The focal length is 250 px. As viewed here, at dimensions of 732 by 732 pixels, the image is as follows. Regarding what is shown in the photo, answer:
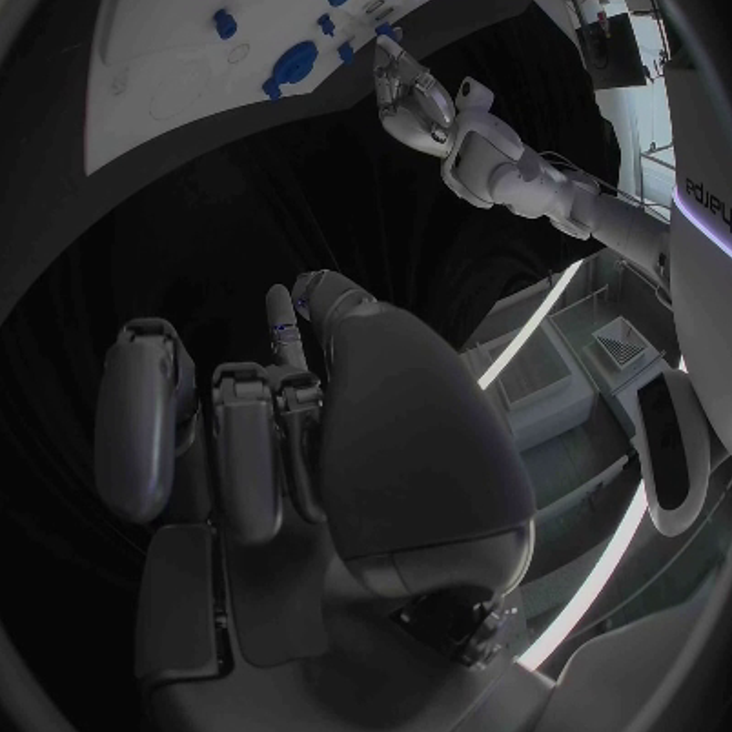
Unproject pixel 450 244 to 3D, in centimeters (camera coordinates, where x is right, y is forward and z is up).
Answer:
(40.6, 106.5, 44.8)

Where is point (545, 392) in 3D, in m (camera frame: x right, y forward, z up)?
(1.684, 1.978, -0.229)

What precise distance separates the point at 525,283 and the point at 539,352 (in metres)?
1.158

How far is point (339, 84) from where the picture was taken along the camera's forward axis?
41.2 cm

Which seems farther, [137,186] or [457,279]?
[457,279]

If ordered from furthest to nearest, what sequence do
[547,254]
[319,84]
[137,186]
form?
[547,254] > [319,84] > [137,186]

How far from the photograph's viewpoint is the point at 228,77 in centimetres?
15.4

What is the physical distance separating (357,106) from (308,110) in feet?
1.007

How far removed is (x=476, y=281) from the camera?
1230 mm

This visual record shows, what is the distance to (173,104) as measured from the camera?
0.129 metres

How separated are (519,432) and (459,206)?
5.734ft

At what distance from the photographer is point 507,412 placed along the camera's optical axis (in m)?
2.053

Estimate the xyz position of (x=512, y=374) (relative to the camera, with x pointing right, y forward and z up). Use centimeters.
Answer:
(144.0, 219.3, -8.7)

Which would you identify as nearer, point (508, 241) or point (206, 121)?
point (206, 121)

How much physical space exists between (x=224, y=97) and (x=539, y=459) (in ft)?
9.237

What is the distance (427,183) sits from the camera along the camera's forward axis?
34.52 inches

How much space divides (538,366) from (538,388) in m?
0.197

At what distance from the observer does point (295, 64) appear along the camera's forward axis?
0.637 feet

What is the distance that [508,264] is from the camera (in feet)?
4.060

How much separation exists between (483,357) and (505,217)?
5.251ft

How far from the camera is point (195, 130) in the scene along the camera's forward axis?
212mm

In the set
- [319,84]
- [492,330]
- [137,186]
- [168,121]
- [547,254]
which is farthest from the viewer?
[492,330]
